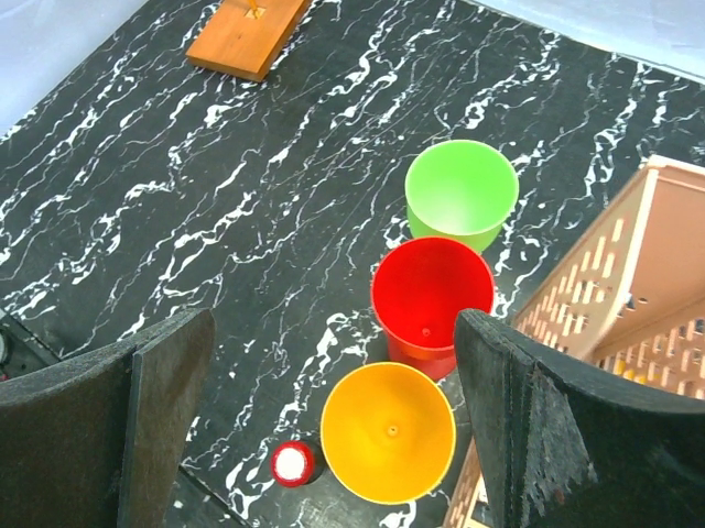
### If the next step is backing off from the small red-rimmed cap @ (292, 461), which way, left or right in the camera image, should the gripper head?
right

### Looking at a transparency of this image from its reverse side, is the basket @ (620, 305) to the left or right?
left

